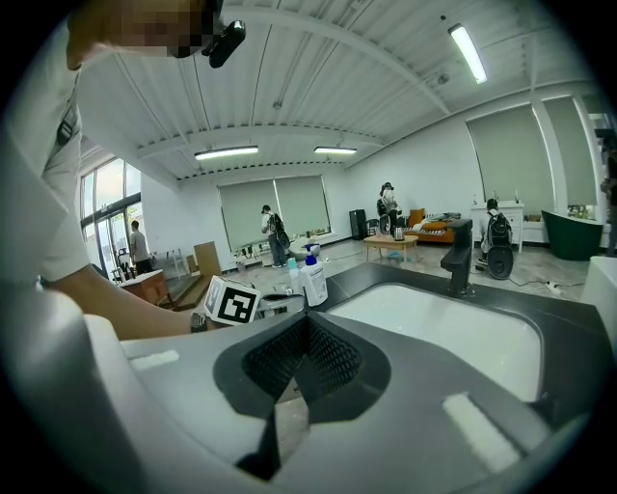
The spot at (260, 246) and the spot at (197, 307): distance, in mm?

I get 2672 millimeters.

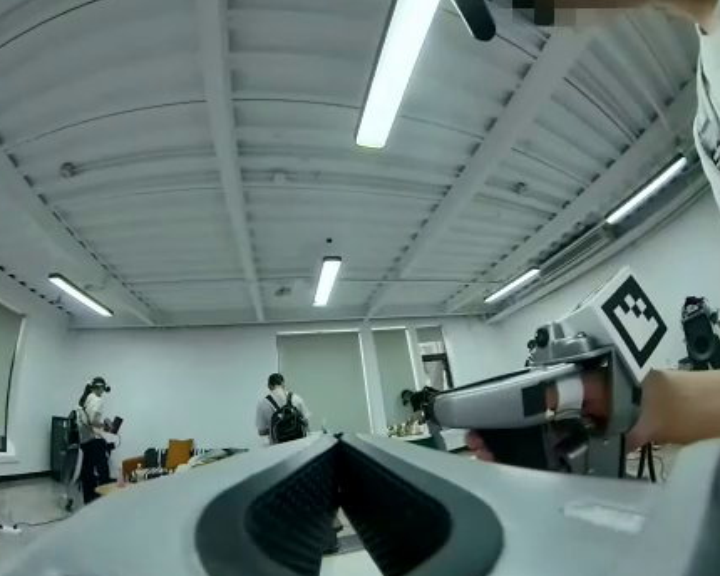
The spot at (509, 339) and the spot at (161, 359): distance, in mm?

I get 7053 millimeters.

